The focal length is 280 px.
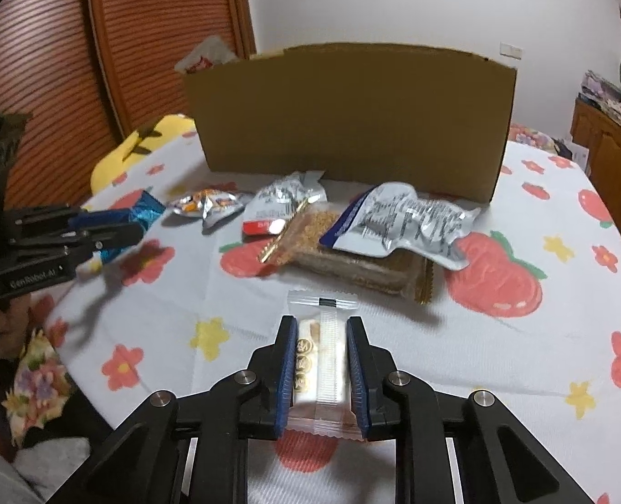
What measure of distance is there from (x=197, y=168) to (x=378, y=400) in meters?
0.342

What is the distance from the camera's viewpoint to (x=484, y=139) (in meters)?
0.171

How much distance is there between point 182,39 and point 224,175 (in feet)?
2.981

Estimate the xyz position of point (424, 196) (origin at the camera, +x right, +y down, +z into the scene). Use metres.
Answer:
(0.098, -0.048, 0.225)

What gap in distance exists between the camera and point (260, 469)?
0.095 m

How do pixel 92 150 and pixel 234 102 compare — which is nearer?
pixel 234 102

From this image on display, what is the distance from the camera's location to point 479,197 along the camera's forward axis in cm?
20.8

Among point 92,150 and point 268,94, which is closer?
point 268,94

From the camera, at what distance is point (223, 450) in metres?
0.048

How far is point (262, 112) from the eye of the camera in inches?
9.05

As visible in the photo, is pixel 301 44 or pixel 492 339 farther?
pixel 301 44

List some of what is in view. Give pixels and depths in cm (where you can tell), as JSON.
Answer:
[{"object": "clear-wrapped white snack bar", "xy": [321, 361]}, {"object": "brown biscuit pack", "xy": [355, 261], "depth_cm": 15.2}]

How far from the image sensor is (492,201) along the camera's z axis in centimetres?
21.1

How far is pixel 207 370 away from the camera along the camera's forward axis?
0.439ft

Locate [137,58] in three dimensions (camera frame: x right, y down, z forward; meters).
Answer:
(-0.563, -0.616, 0.609)

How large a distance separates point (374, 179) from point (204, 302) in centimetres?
17.4

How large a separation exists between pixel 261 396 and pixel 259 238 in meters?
0.148

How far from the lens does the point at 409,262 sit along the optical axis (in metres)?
0.145
